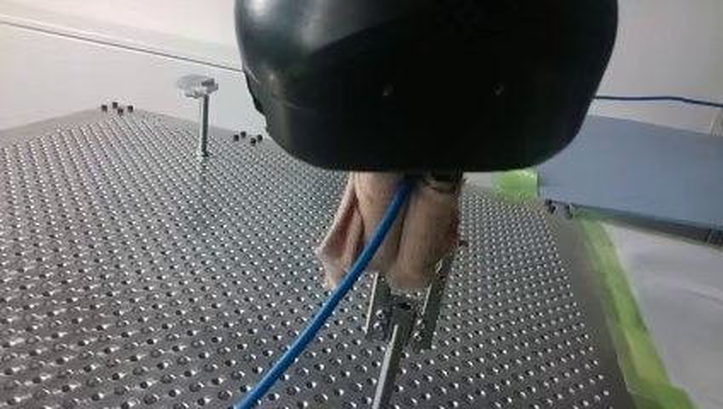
how far away is the clip post at (399, 321) from the point at (121, 161)
(in mm)
Approx. 576 mm.
the depth at the clip post at (399, 321) in mm?
Approx. 245 mm.
Please report the distance between the lens and the point at (21, 67). (in mm)
Approx. 1446 mm.
If you measured from the camera, how much farther would the point at (121, 161) be than the point at (464, 280) in mm?
Approx. 144 mm.
Tell me the distance between the point at (464, 280) and the point at (21, 67). (in mm)
Approx. 1481 mm.
